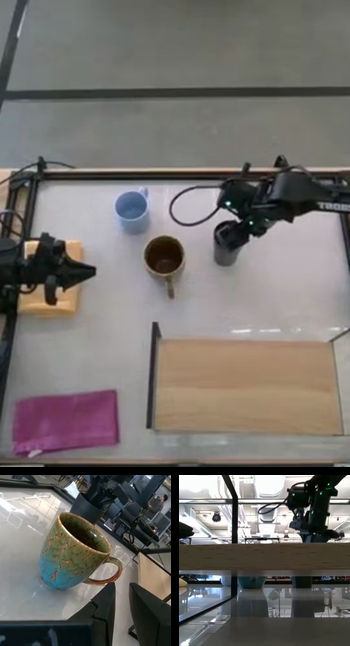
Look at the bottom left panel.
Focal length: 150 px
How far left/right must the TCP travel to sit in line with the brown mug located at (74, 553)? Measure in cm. That's 5.9 centimeters to the left.
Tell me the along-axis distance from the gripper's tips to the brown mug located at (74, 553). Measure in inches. Looks like 4.4 inches.
